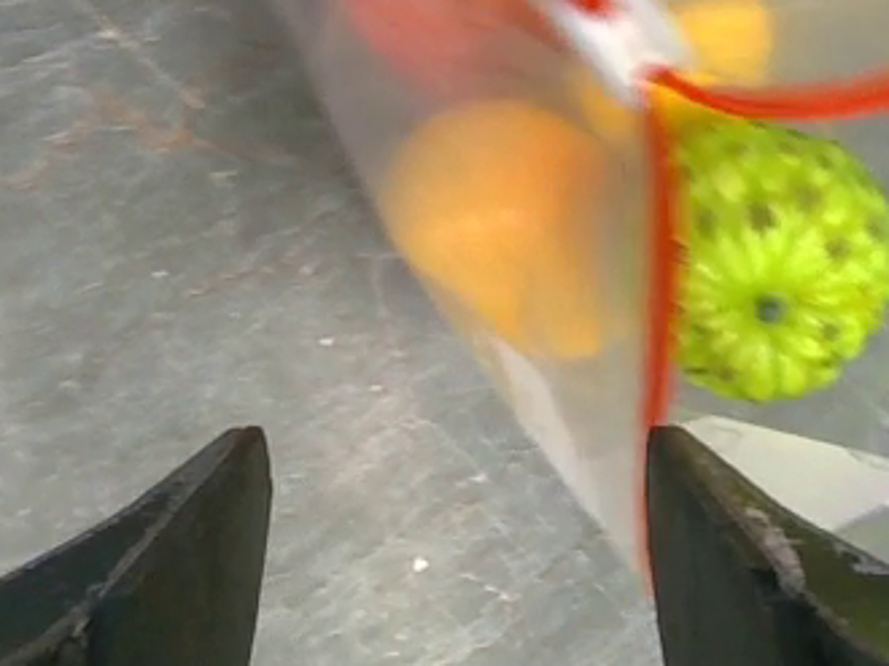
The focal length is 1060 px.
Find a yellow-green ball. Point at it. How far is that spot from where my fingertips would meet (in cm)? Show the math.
Where the fingertips would meet: pixel (452, 447), depth ≈ 14.9 cm
Yellow-green ball: pixel (796, 273), depth ≈ 26.7 cm
Ahead = object depth - fingertip depth = 26.7 - 14.9 = 11.8 cm
Right of the fingertips ≈ 8.6 cm
Down from the fingertips ≈ -2.9 cm
Straight-line distance = √(ahead² + right² + down²) = √(11.8² + 8.6² + (-2.9)²) = 14.9 cm
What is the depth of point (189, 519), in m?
0.108
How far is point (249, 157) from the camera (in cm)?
35.7
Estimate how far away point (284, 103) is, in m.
0.358
